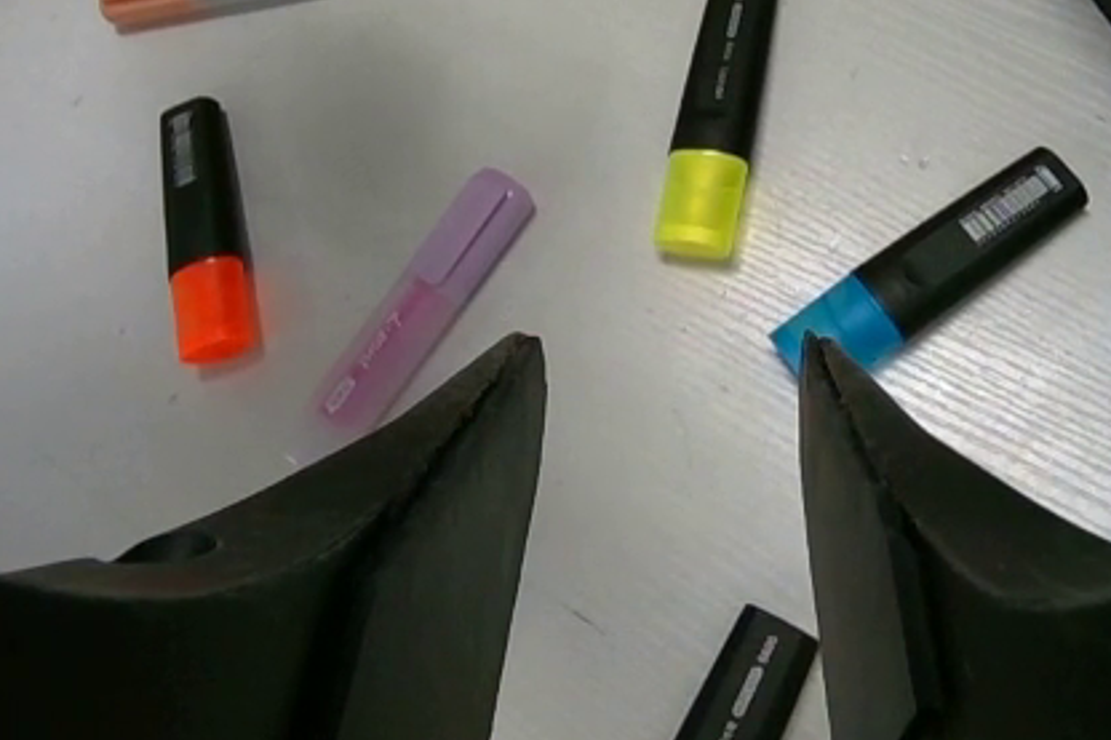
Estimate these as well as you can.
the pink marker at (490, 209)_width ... 2 cm.
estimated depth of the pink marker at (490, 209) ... 35 cm.
